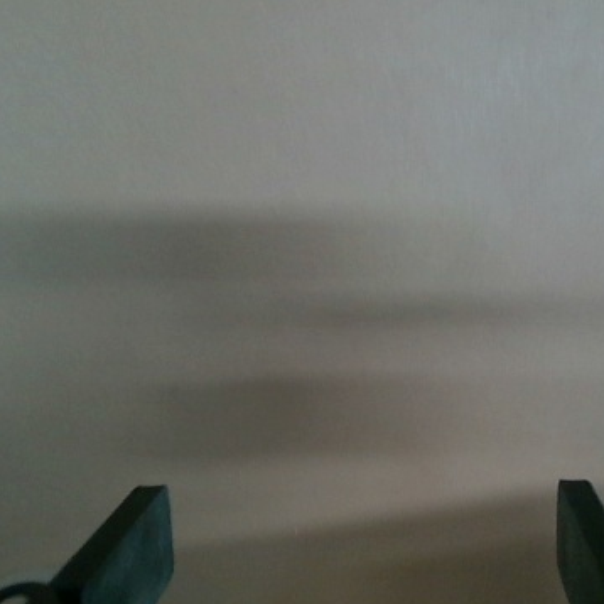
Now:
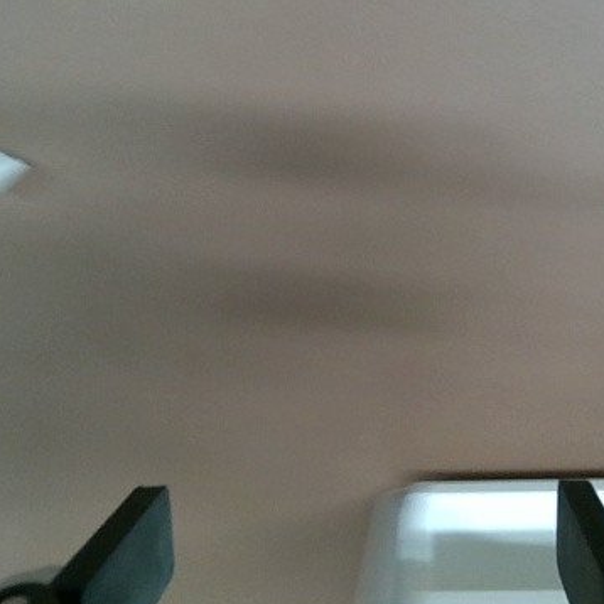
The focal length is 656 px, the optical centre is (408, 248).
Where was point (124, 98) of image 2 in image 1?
out of view
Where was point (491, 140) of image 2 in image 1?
[208, 340]
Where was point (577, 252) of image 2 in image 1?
[328, 458]
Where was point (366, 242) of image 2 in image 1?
[71, 474]
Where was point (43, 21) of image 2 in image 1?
out of view
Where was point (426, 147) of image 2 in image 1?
[130, 355]
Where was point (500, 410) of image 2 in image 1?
out of view
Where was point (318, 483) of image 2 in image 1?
out of view
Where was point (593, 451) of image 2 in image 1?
out of view
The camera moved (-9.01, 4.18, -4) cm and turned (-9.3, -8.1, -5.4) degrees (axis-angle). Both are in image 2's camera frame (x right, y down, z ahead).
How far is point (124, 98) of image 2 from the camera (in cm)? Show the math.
In image 1: out of view, so can't triangulate
Estimated depth ≈ 34.5 cm
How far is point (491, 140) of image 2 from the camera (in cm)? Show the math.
In image 1: (208, 340)
Lens distortion: small
Without the rotation = (208, 340) rotated by (9.3, 8.1, 5.4) degrees = (304, 218)
Disparity in x = 304 − 491 = -187 px
Pixels from centre = 304 − 408 = -104 px
Depth = (focal length × move right − pixels from centre × move ahead) / disparity = (656 × (-9.01) − (-104) × (-4)) / (-187) = (-5910.56 − 416) / (-187) = -6326.56 / (-187) = 33.8 cm
